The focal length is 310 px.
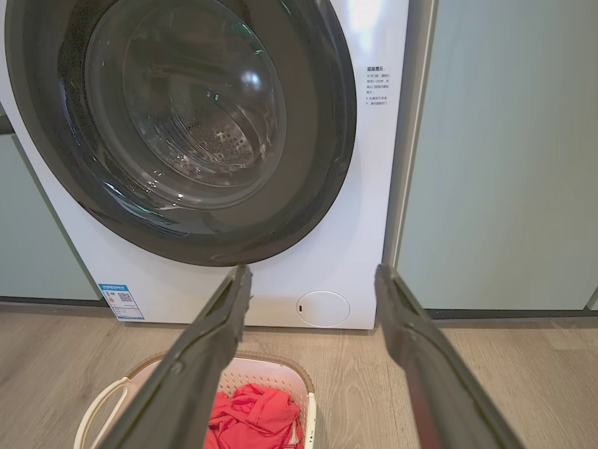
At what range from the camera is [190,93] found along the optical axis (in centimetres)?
45.5

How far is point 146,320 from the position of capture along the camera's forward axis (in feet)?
2.396

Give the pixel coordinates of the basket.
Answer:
[264,374]

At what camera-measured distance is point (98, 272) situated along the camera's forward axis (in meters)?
0.654

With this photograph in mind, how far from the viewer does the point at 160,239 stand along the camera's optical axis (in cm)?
54.8

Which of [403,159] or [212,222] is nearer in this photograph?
[403,159]

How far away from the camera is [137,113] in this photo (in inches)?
18.99

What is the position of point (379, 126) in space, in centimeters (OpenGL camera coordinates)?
(11.6, 14.1, -43.6)

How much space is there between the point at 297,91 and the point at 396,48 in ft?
0.460

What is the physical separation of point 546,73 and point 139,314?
2.893 ft

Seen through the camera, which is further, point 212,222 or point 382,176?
point 212,222

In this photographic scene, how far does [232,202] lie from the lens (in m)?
0.518

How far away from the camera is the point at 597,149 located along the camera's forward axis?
1.458ft

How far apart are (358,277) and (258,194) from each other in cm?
25.4

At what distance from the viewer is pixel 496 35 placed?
0.378m

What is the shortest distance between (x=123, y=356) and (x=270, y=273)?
1.312ft

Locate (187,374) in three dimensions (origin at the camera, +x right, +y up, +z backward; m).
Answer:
(-0.027, -0.036, -0.073)

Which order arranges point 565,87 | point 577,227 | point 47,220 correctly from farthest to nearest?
point 47,220 > point 577,227 > point 565,87
